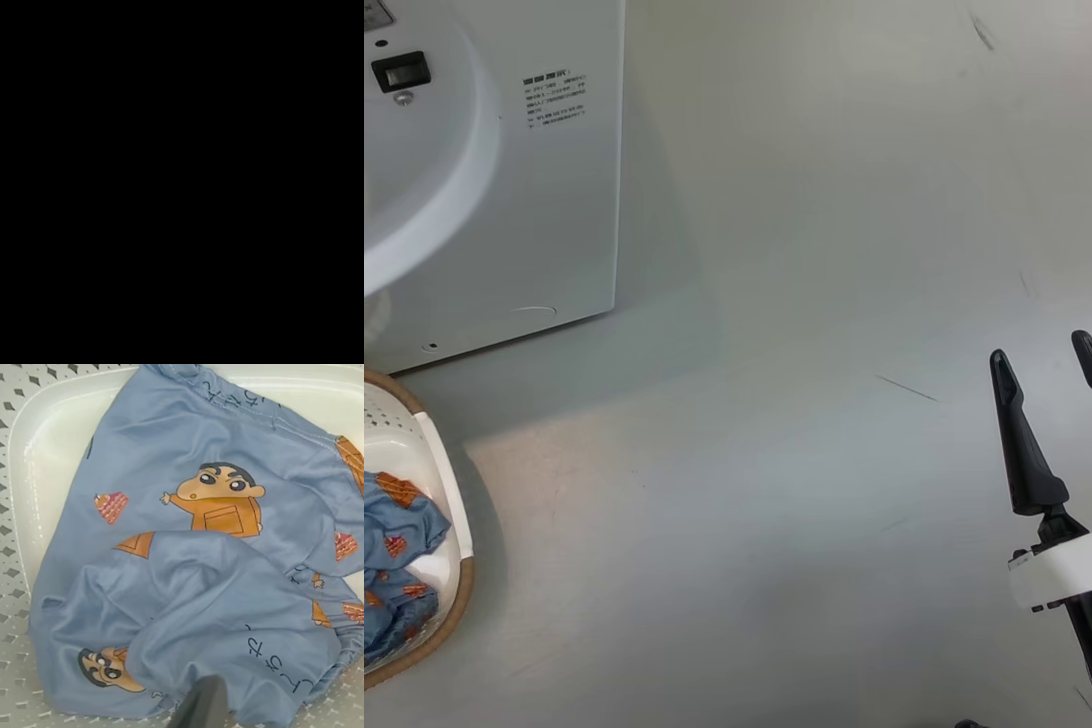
What depth does the camera see the clothes located at (213, 577) at? Tell me briefly.

Depth: 10.3 inches.

Taking 6 inches as the threshold, is the spot at pixel (113, 502) beyond it from the camera? (Y/N)

Y

Find the depth of the spot at pixel (76, 613). Tell me briefly.

Roughly 10.6 inches from the viewpoint.

Let me know the depth of the spot at pixel (106, 630). Tell me briefly.

10.5 inches, roughly.

i need the depth for the spot at pixel (176, 534)
Tell me briefly.

That's 10.9 inches.

Report the depth value at the spot at pixel (346, 395). Tell me briefly.

About 11.7 inches from the camera.

